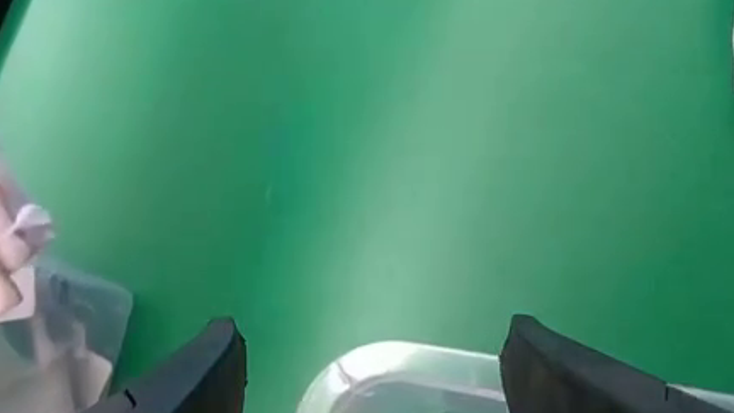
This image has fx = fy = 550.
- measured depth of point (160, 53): 45 centimeters
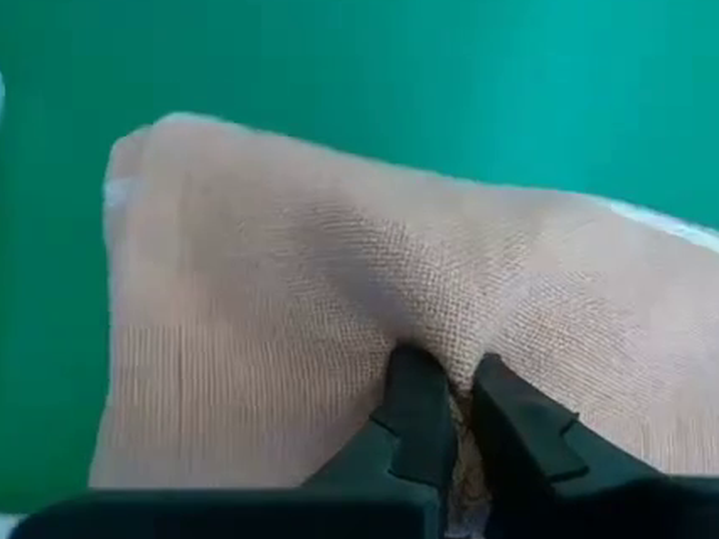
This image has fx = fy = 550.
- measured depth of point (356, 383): 11 centimeters
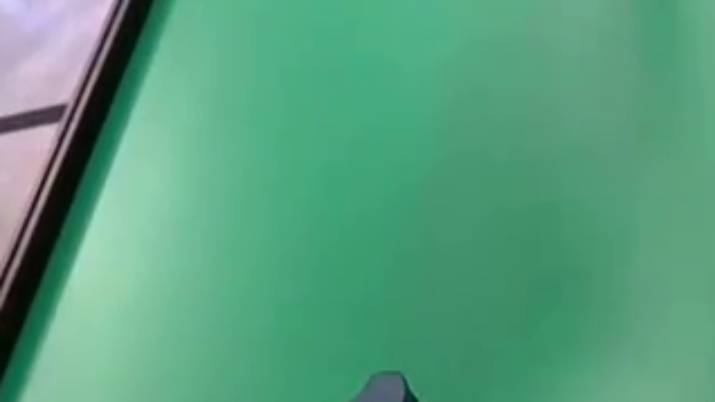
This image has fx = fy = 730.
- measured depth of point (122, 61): 62 centimeters
